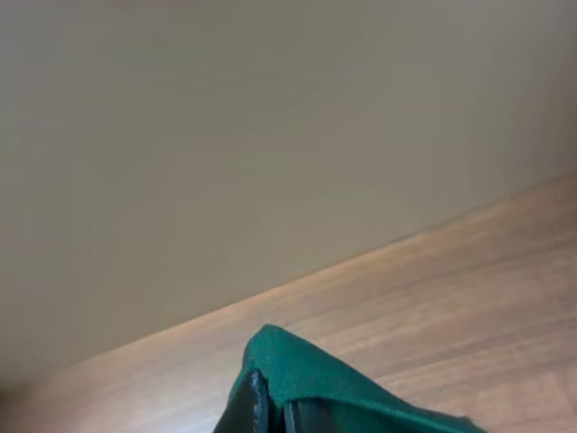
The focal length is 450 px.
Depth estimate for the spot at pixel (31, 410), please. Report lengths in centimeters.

About 92.3 cm from the camera.

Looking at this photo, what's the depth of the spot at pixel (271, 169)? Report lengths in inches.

Roughly 25.7 in from the viewpoint.

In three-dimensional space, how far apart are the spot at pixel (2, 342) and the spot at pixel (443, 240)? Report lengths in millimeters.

Just about 872 mm.

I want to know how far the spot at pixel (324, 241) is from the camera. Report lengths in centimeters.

75.9 cm, roughly.

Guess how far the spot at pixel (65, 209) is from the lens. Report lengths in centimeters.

I'd say 67.3 cm.

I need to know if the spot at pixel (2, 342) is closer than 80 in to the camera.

Yes

